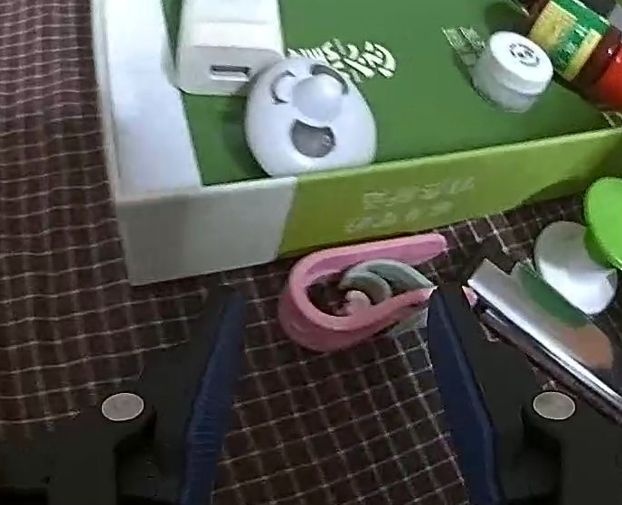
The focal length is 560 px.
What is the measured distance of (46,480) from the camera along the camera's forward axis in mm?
70

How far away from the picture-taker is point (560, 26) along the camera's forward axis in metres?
0.19

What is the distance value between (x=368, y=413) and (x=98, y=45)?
0.11 meters

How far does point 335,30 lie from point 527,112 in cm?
8.0

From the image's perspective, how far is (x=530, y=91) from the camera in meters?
0.18

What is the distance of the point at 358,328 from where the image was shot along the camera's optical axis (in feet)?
0.42

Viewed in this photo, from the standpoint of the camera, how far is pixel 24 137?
150mm

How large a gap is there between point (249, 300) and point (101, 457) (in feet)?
0.24

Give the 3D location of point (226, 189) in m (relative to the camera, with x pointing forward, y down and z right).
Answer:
(0.110, -0.012, -0.017)

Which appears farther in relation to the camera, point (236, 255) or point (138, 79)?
point (138, 79)

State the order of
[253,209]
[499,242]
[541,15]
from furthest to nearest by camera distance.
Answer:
1. [541,15]
2. [499,242]
3. [253,209]

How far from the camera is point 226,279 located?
143 mm

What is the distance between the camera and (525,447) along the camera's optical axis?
0.248ft

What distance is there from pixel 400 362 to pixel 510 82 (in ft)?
0.35

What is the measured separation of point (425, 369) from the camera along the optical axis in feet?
0.47

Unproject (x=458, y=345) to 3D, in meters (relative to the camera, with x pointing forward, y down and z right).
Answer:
(0.098, 0.017, 0.026)

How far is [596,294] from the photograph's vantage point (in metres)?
0.16

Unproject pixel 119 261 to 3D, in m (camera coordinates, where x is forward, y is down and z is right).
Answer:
(0.138, 0.003, -0.049)

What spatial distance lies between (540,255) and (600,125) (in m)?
0.08

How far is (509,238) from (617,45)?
3.81 inches

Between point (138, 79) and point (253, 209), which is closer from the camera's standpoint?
point (253, 209)

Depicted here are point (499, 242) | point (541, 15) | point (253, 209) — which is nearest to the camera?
point (253, 209)

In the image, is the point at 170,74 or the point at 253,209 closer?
the point at 253,209
